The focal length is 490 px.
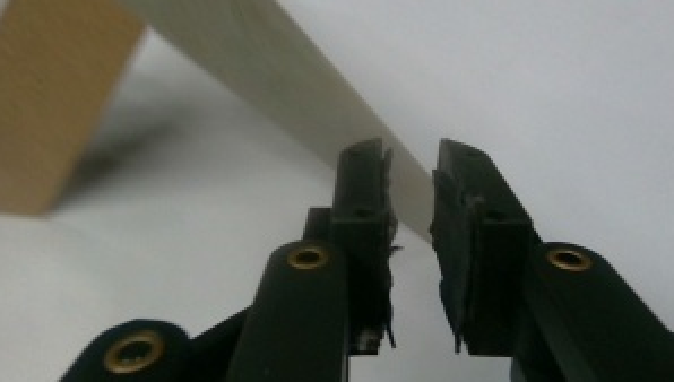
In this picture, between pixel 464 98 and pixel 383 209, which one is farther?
pixel 464 98

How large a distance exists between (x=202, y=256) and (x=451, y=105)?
14.5cm

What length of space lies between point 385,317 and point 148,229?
0.618ft

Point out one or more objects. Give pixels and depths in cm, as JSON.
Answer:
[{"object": "leg", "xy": [30, 102], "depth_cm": 22.2}]

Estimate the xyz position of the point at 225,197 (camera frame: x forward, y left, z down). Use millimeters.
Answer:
(245, 55, 3)

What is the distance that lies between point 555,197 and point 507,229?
15.4cm

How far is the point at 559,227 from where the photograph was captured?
0.20 m

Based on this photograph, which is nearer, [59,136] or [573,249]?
[573,249]

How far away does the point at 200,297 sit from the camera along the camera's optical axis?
0.712 feet

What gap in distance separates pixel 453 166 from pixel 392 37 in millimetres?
218

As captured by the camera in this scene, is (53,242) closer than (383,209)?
No

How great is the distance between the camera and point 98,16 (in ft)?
0.65

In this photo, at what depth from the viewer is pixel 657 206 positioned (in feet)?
0.66

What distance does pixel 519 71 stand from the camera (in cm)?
25.9

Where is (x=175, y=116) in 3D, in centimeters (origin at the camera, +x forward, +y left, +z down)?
(28.5, 9.3, -4.3)

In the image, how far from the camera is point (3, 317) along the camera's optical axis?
22.8 centimetres

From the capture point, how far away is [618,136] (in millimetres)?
224

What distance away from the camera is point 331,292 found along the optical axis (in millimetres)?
67
